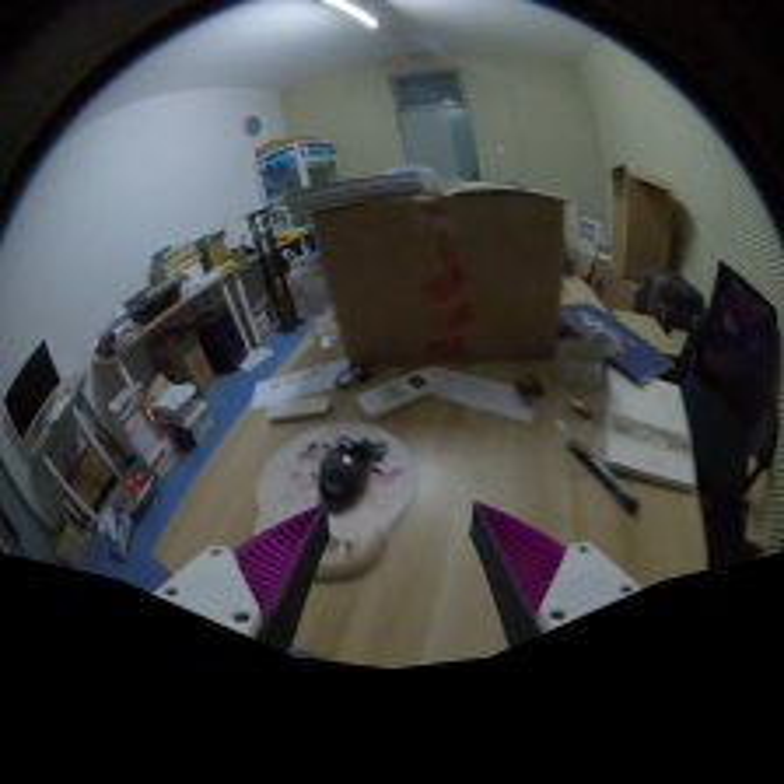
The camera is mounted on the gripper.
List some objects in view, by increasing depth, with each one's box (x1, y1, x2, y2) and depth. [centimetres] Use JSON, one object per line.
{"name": "black pen", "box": [556, 420, 637, 514], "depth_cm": 34.8}
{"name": "black computer mouse", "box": [318, 444, 371, 514], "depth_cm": 37.2}
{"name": "blue book", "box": [560, 304, 672, 385], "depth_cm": 46.4}
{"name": "cardboard box", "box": [315, 189, 564, 364], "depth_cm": 47.3}
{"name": "white remote control", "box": [357, 371, 434, 420], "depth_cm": 51.5}
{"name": "white paper sheet", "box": [427, 368, 536, 424], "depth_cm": 53.0}
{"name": "white remote control", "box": [266, 396, 332, 424], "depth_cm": 53.9}
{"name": "white paper sheet", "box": [252, 360, 350, 410], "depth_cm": 61.0}
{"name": "cardboard box", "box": [592, 262, 640, 312], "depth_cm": 177.8}
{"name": "cardboard box", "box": [150, 329, 214, 392], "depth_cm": 182.6}
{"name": "cardboard box", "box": [150, 242, 203, 284], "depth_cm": 185.2}
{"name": "cardboard box", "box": [200, 231, 228, 270], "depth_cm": 209.3}

